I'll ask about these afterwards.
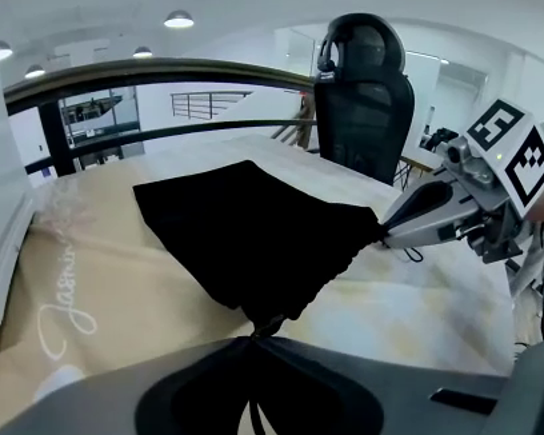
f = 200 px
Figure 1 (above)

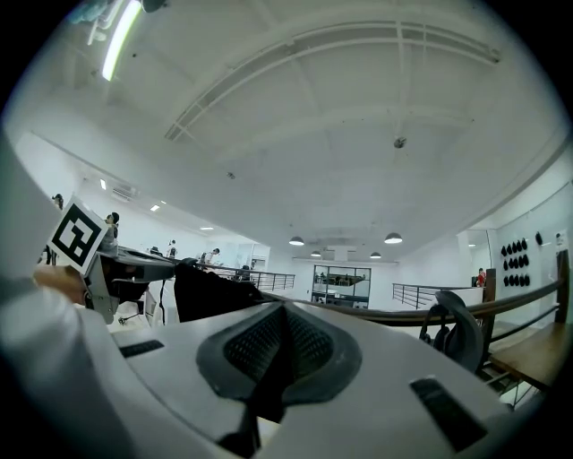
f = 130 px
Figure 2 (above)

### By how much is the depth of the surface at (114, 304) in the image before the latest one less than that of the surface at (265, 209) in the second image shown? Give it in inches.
161.4 inches

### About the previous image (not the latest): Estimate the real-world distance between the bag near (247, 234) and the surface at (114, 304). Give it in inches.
5.9 inches

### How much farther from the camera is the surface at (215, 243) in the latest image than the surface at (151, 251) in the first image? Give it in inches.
258.9 inches

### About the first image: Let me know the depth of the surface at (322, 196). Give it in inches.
13.9 inches

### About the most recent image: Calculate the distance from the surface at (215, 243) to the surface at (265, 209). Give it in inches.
166.3 inches

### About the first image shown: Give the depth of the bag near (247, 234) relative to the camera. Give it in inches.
8.8 inches

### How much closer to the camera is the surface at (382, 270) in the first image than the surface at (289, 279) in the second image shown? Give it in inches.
264.5 inches

